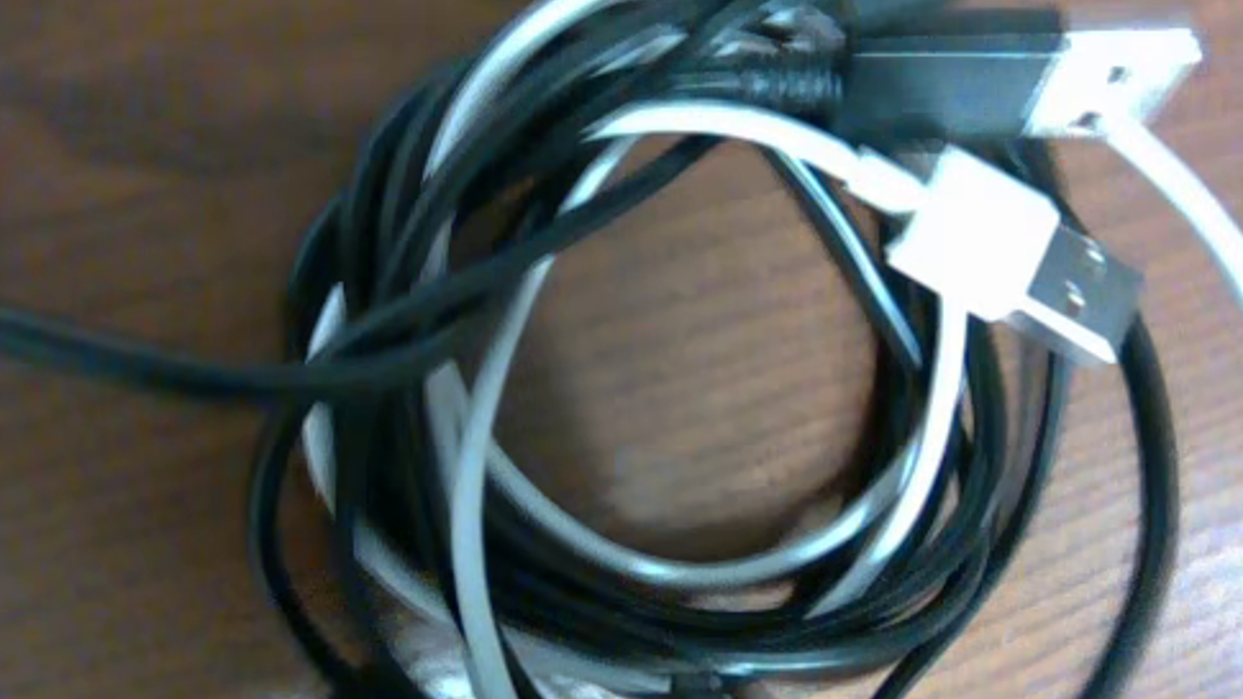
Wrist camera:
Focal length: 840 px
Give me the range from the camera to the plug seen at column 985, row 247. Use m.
0.091 m
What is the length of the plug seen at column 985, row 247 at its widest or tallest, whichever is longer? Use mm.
28 mm
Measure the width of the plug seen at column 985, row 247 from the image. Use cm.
1.4 cm
